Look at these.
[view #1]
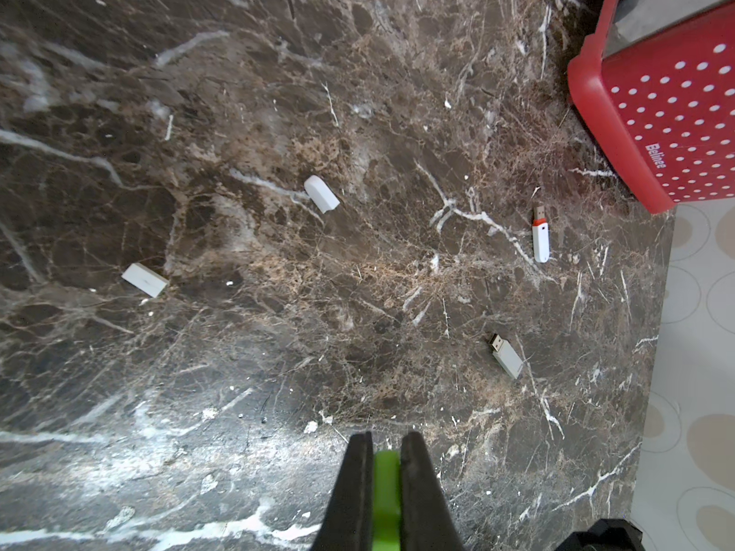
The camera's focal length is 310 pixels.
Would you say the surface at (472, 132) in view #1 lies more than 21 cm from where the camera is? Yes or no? yes
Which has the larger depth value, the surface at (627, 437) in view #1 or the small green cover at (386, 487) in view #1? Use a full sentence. Comparing the small green cover at (386, 487) in view #1 and the surface at (627, 437) in view #1, the more distant object is the surface at (627, 437) in view #1.
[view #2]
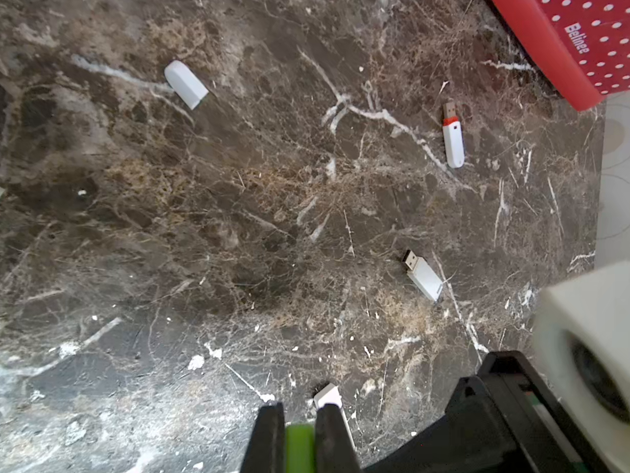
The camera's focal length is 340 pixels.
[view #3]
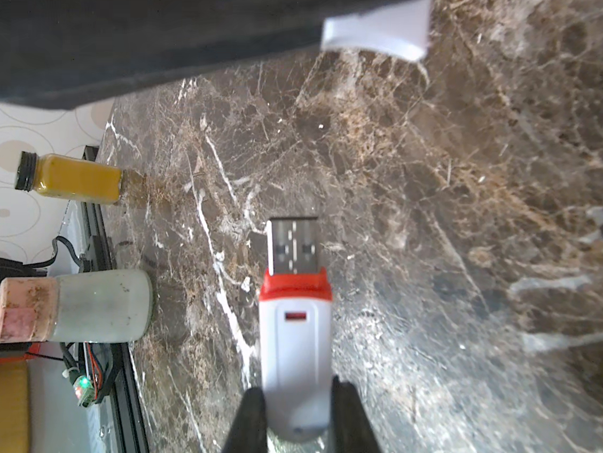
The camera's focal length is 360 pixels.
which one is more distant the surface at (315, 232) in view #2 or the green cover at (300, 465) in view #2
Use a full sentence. From the camera's viewpoint, the farther of the surface at (315, 232) in view #2 and the green cover at (300, 465) in view #2 is the surface at (315, 232) in view #2.
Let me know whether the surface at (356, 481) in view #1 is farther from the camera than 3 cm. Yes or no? yes
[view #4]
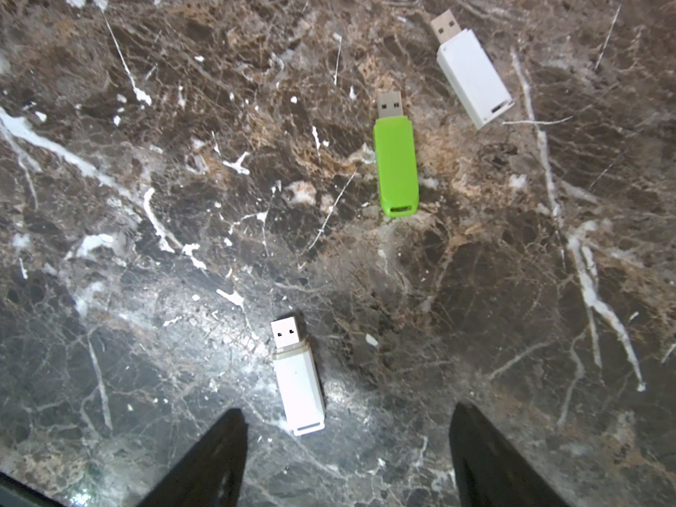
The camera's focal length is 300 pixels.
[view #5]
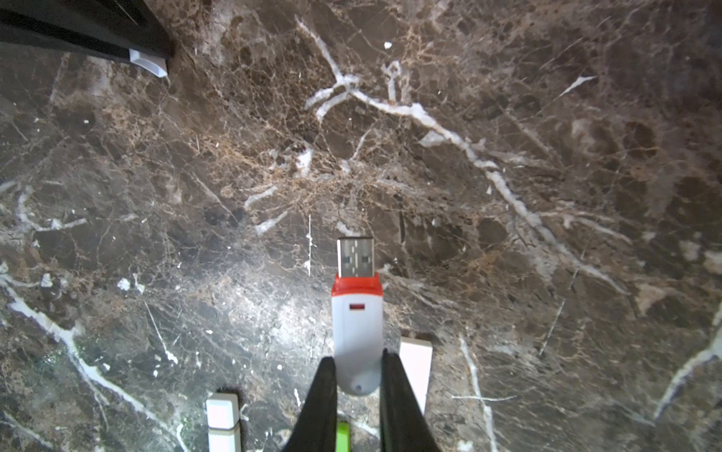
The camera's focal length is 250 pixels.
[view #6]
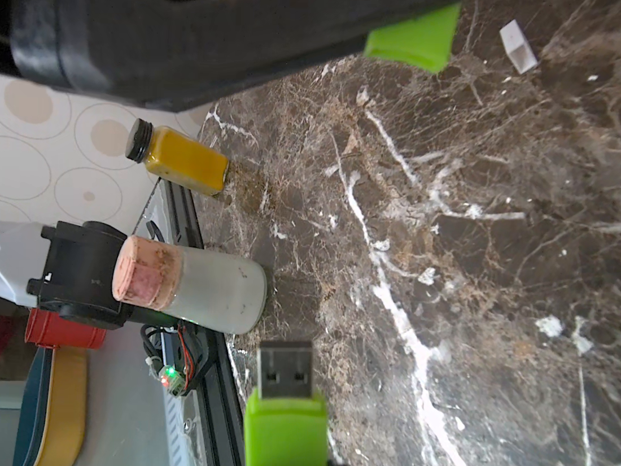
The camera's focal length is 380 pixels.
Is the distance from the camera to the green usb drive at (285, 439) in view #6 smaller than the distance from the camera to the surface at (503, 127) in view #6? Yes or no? yes
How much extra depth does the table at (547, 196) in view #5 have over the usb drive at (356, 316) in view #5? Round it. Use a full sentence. The distance from the camera to the table at (547, 196) in view #5 exceeds that to the usb drive at (356, 316) in view #5 by 5 cm.
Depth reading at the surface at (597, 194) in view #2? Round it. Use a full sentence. The surface at (597, 194) in view #2 lies at roughly 55 cm from the camera.
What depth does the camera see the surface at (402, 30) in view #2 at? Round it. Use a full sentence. The camera sees the surface at (402, 30) in view #2 at a depth of 28 cm.
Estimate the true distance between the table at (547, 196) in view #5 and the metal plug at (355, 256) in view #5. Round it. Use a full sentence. The Euclidean distance from the table at (547, 196) in view #5 to the metal plug at (355, 256) in view #5 measures 12 cm.
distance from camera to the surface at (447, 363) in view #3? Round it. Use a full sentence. Relative to the camera, the surface at (447, 363) in view #3 sits at a depth of 14 cm.
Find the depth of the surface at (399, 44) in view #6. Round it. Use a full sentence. The estimated depth of the surface at (399, 44) in view #6 from the camera is 9 cm.
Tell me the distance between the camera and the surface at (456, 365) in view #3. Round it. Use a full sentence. The photo places the surface at (456, 365) in view #3 at a depth of 14 cm.
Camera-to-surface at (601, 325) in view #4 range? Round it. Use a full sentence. The range from the camera to the surface at (601, 325) in view #4 is 15 cm.
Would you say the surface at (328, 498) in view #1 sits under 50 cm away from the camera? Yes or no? yes
